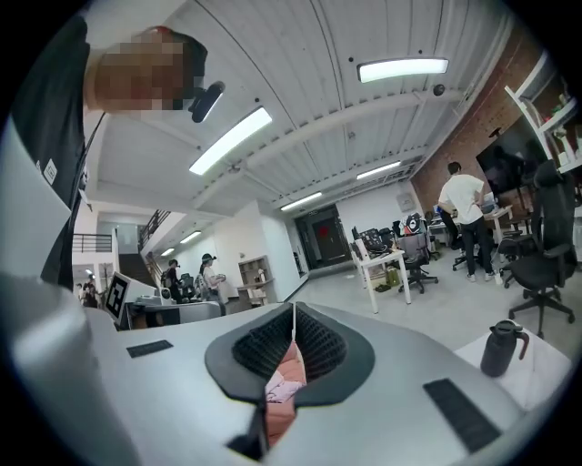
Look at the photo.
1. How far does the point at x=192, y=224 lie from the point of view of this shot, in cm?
approx. 397.6cm
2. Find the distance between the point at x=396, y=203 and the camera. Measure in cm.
approx. 439.6cm
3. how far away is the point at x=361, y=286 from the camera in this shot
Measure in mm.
approx. 3027mm
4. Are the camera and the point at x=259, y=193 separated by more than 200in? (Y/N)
N
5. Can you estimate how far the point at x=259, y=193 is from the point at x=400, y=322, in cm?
approx. 402.8cm
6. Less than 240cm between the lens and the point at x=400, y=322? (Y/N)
Y
